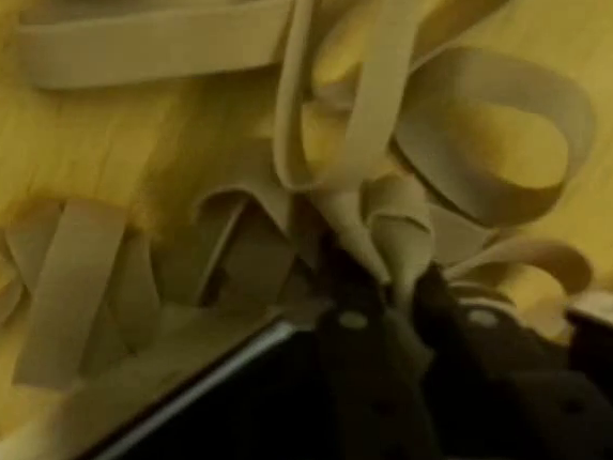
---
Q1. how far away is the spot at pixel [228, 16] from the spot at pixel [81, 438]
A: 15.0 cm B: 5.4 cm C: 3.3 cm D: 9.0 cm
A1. D: 9.0 cm

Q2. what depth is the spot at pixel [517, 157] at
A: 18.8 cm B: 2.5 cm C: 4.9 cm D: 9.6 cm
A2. A: 18.8 cm

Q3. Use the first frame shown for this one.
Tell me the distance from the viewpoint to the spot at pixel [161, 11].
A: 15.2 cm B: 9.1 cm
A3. A: 15.2 cm

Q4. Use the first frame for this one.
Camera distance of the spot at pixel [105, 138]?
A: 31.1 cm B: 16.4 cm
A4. B: 16.4 cm

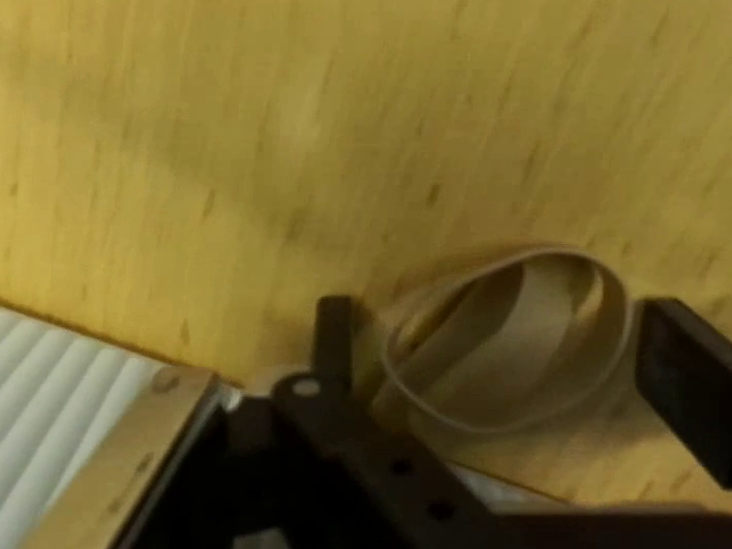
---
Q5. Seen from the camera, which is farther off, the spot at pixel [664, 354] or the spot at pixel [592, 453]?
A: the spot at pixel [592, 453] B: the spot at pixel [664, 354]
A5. A: the spot at pixel [592, 453]

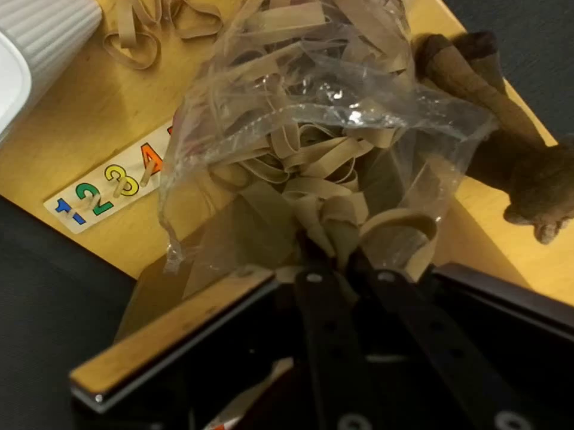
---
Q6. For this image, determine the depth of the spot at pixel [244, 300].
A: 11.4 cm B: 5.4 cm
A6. A: 11.4 cm

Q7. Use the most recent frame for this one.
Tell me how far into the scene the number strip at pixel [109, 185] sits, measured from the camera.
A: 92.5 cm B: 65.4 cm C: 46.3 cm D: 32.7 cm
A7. C: 46.3 cm

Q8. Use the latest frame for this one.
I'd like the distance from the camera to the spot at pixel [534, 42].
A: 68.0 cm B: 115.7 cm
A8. B: 115.7 cm

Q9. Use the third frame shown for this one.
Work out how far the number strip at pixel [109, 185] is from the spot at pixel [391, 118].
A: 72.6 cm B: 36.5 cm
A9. B: 36.5 cm

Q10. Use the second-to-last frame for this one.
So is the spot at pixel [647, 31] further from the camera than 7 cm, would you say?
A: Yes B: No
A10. A: Yes

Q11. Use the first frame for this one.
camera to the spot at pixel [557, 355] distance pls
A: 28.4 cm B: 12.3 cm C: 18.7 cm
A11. B: 12.3 cm

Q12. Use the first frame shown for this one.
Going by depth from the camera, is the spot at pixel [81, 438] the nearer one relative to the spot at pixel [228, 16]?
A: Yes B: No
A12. A: Yes

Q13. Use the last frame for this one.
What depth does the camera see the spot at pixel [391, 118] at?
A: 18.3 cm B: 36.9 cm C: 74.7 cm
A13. A: 18.3 cm

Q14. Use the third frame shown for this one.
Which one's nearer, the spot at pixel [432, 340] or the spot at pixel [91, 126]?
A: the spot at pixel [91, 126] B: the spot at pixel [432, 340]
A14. B: the spot at pixel [432, 340]

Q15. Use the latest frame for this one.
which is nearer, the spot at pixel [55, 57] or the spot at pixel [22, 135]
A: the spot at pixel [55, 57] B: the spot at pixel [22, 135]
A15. A: the spot at pixel [55, 57]

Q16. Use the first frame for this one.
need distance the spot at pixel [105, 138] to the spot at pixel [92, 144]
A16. 0.3 cm

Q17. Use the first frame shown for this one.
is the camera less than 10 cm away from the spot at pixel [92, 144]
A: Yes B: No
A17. B: No

